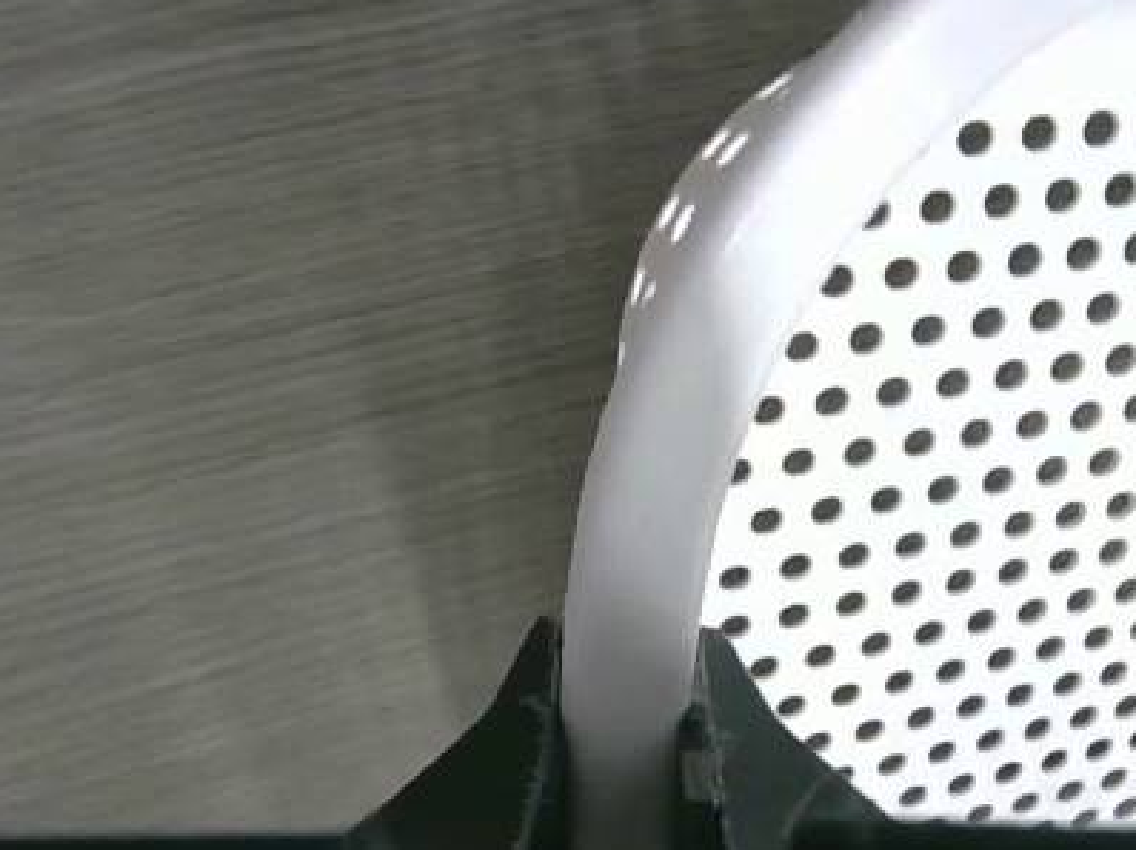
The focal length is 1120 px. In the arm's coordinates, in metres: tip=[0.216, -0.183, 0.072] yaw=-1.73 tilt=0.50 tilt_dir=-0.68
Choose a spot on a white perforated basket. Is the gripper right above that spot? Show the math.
White perforated basket: pixel (1091, 409)
Where the gripper would land: (543, 460)
Offset right in the image ≈ 0.090 m
Offset up in the image ≈ 0.013 m
Image right, in the arm's axes = (cos(yaw), sin(yaw)) = (cos(-1.73), sin(-1.73)) = (-0.159, -0.987)
Image up, in the arm's axes = (-sin(yaw), cos(yaw)) = (0.987, -0.159)
Move = offset right × image right + offset up × image up = 0.090 × (-0.159, -0.987) + 0.013 × (0.987, -0.159) = (-0.001, -0.091) m
Goal = tip + move = (0.216, -0.183) + (-0.001, -0.091) = (0.215, -0.274) m
Distance to move = √((-0.001)² + (-0.091)²) = 0.091 m
Lined up (within 0.02 m)? 0.091 ≥ 0.02, so no
